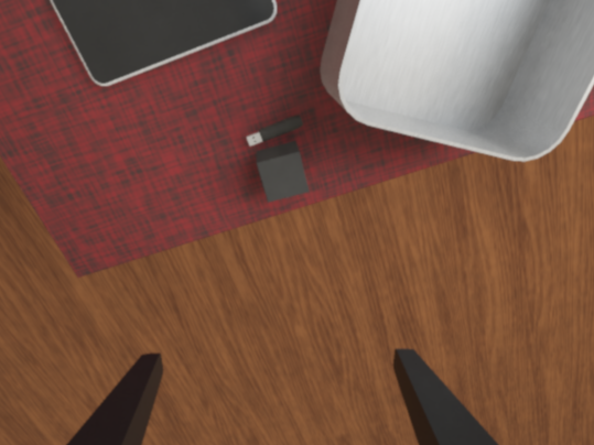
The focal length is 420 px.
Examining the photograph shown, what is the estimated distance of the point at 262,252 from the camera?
3.785ft

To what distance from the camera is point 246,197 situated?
0.387 metres

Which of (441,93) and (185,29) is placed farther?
(441,93)

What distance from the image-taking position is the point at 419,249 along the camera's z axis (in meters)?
1.191

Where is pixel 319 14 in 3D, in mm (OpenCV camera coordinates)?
(17, -160, 328)

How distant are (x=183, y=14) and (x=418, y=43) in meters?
0.184

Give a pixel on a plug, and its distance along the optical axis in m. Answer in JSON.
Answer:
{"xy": [276, 130], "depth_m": 0.352}

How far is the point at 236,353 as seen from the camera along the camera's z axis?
1.297 meters

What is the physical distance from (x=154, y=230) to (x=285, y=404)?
118.8cm

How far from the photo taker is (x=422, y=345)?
1.344 m

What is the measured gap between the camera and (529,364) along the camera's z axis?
1.417 m

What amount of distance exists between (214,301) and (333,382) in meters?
0.498

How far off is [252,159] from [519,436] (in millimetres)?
1699

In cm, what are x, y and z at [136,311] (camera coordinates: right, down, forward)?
(-46.7, 25.7, 120.1)

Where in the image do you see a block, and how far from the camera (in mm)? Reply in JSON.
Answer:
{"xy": [281, 171], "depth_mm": 342}

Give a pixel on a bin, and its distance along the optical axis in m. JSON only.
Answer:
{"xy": [475, 47], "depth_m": 0.346}

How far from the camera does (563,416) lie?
1.544 meters

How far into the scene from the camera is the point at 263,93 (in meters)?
0.349

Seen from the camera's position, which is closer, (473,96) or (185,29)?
(185,29)

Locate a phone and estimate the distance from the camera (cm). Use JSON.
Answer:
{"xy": [158, 11], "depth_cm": 30.9}
